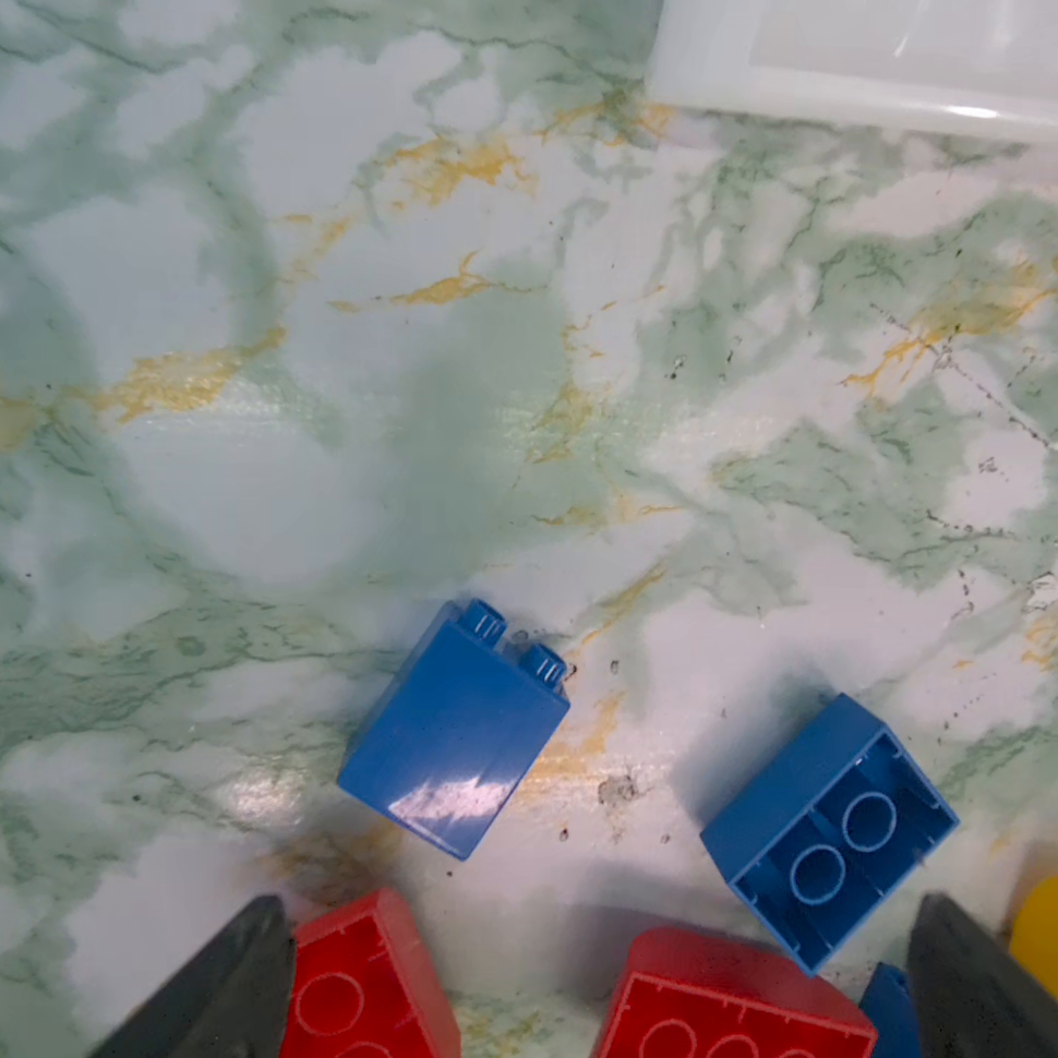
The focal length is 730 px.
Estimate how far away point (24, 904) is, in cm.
15.2
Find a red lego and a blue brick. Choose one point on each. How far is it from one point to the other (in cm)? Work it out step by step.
Red lego: pixel (736, 1044), depth ≈ 16.6 cm
Blue brick: pixel (838, 817), depth ≈ 16.5 cm
Difference across the image ≈ 5.4 cm
Depth difference = 16.6 - 16.5 = 0.1 cm
Total distance = sqrt(difference across the image^2 + depth difference^2) = sqrt(5.4^2 + 0.1^2) = 5.4 cm
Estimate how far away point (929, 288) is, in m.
0.176
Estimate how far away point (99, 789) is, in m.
0.152
